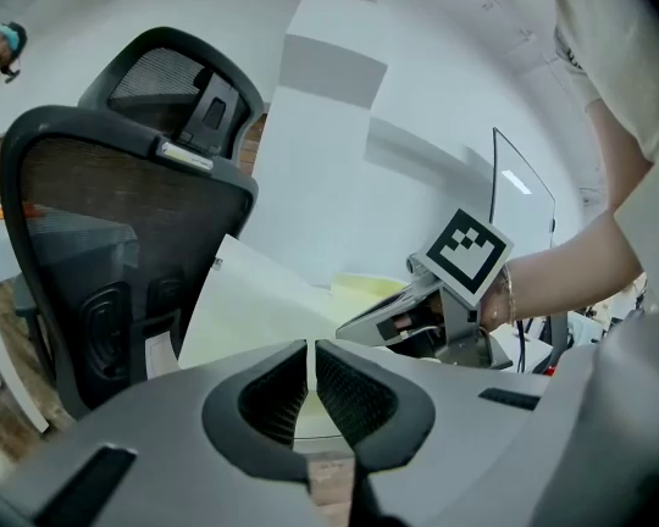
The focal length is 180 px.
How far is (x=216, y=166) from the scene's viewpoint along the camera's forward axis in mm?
261

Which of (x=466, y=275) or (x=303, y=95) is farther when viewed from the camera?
(x=303, y=95)

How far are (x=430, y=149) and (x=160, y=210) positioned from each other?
113.4 cm

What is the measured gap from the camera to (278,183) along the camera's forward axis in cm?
61.8

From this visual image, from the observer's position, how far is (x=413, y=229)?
1.002 m

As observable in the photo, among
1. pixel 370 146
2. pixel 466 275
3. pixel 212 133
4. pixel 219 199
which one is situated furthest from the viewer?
pixel 370 146

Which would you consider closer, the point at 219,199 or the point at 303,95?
the point at 219,199

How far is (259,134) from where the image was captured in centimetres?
71.2

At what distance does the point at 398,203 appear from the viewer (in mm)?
946

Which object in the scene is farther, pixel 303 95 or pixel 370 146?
pixel 370 146

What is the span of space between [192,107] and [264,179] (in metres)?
0.464

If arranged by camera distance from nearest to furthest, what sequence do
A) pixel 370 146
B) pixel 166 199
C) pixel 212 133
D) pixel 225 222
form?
pixel 212 133, pixel 166 199, pixel 225 222, pixel 370 146

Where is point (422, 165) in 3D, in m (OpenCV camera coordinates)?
(0.554, -0.559, 0.936)

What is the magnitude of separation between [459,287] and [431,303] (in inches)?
1.22

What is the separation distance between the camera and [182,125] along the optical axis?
0.158 m

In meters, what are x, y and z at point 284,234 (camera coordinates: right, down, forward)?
(-0.165, -0.107, 0.664)

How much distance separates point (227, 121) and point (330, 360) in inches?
12.81

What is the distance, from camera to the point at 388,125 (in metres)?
0.709

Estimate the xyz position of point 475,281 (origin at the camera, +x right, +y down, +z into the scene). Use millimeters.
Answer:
(111, 15, 123)

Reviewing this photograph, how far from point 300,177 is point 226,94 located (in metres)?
0.461

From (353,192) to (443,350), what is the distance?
64.7 cm

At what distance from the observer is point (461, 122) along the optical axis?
79.4 cm

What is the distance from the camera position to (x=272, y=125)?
56.2cm
